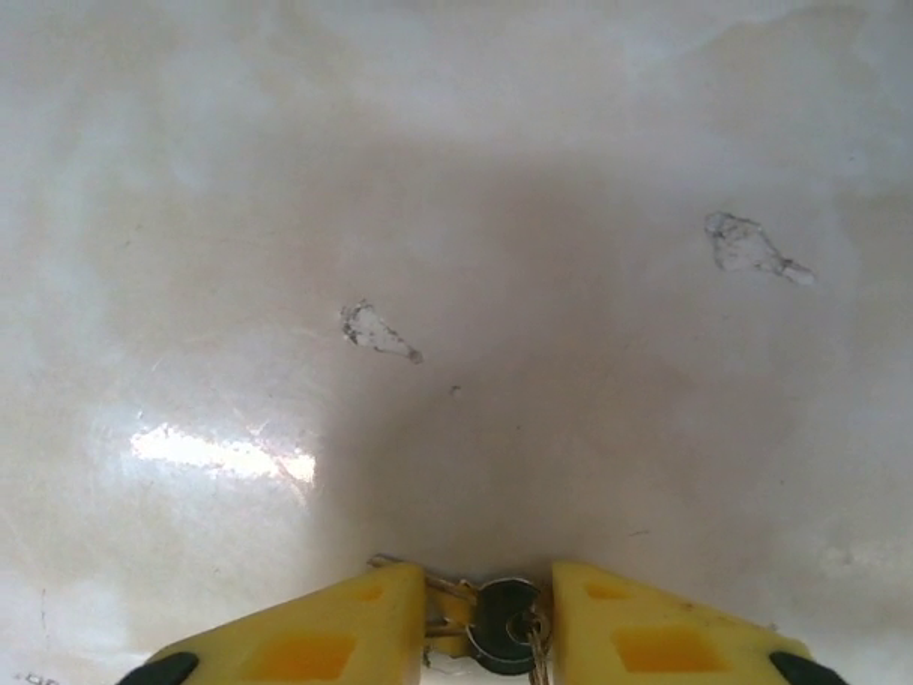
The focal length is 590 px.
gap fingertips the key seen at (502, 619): 5 millimetres
